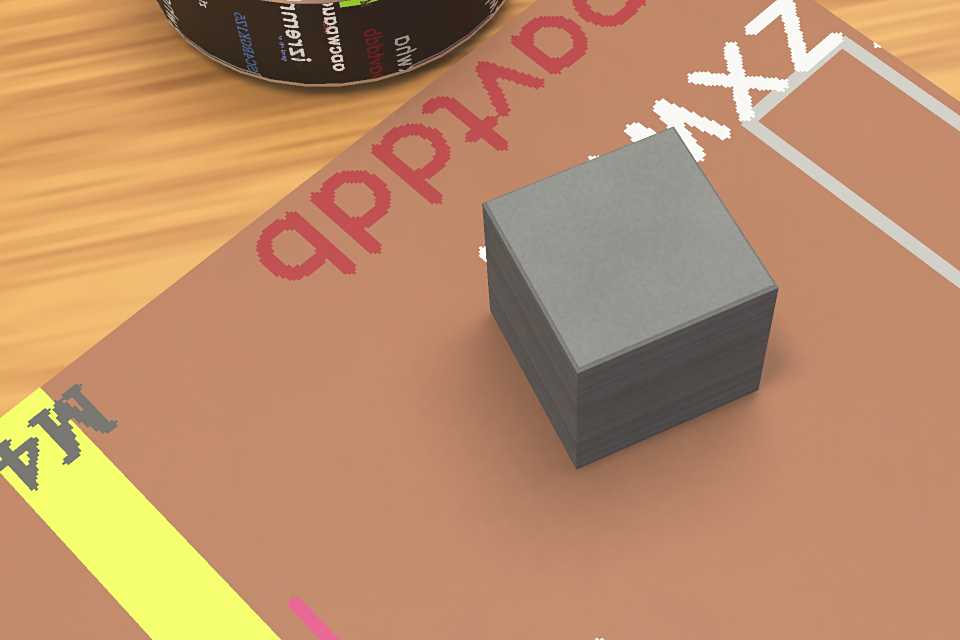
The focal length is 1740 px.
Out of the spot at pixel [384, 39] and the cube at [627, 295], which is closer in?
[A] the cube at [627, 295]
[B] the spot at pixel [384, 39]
[A]
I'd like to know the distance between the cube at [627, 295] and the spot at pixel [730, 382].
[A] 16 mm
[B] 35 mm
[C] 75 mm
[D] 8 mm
[B]
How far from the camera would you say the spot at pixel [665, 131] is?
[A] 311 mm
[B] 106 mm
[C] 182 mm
[A]
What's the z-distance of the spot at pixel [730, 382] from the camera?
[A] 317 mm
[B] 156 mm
[A]
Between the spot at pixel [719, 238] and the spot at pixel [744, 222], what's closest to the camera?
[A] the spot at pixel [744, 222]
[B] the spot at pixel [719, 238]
[B]
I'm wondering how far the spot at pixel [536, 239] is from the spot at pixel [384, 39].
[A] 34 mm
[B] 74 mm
[B]
